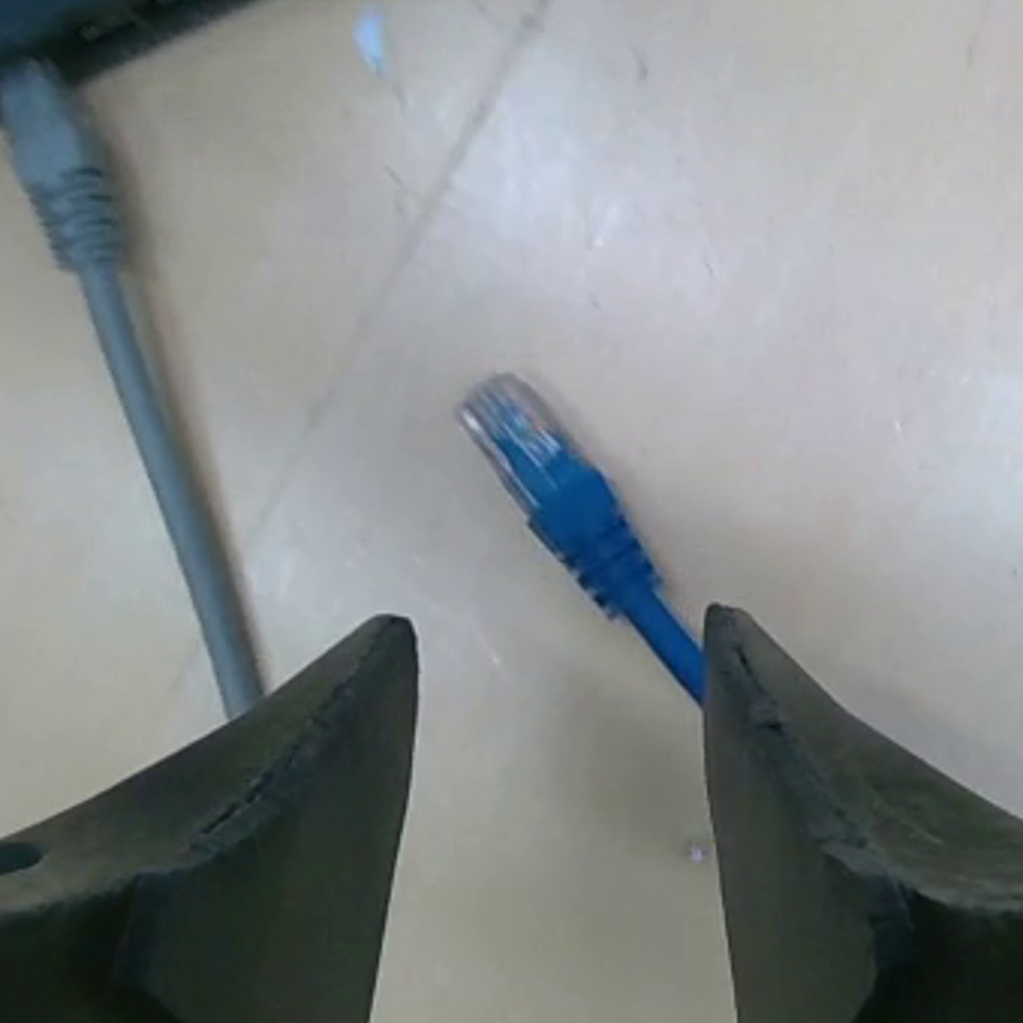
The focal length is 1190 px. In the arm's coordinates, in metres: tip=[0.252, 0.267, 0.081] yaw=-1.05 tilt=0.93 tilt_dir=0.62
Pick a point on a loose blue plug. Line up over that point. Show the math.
Loose blue plug: at (534, 461)
Going straight down, the gripper lands at: (608, 616)
Error right in the image ~ -0.011 m
Error up in the image ~ 0.026 m
Image right, in the arm's axes = (cos(yaw), sin(yaw)) = (cos(-1.05), sin(-1.05)) = (0.498, -0.867)
Image up, in the arm's axes = (-sin(yaw), cos(yaw)) = (0.867, 0.498)
Move = error right * image right + error up * image up = -0.011 * (0.498, -0.867) + 0.026 * (0.867, 0.498) = (0.017, 0.022) m
New position = tip + move = (0.252, 0.267) + (0.017, 0.022) = (0.269, 0.289) m
Length of the move = sqrt(0.017**2 + 0.022**2) = 0.028 m
Lined up to begin with (within 0.02 m)? 0.028 >= 0.02, so no
